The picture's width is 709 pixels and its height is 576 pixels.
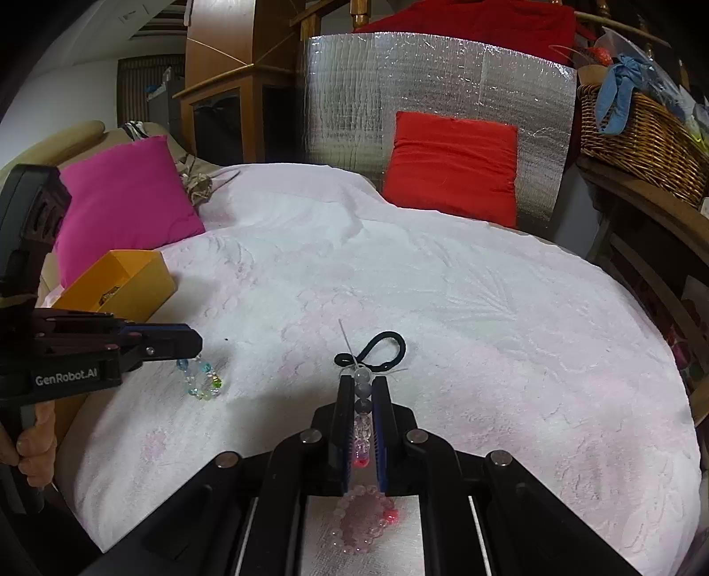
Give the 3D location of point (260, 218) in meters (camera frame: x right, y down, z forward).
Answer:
(-0.223, -0.212, 0.564)

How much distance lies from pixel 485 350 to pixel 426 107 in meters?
0.88

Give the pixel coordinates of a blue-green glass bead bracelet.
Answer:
(202,379)

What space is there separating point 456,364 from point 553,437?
11.8cm

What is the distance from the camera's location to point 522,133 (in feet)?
2.10

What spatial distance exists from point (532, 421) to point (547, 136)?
925mm

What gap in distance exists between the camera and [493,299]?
318 millimetres

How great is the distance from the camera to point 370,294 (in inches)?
12.40

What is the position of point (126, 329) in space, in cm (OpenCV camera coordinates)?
(-13.3, 1.0, 11.3)

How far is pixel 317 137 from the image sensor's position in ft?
3.00

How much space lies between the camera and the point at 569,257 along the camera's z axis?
460 mm

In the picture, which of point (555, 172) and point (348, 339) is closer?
point (348, 339)

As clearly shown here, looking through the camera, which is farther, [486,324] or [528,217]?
[528,217]

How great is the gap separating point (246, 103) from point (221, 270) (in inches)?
29.54

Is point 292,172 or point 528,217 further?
point 528,217

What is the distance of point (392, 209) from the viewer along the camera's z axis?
22.74 inches

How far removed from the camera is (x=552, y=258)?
444 millimetres

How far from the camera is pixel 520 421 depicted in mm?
188
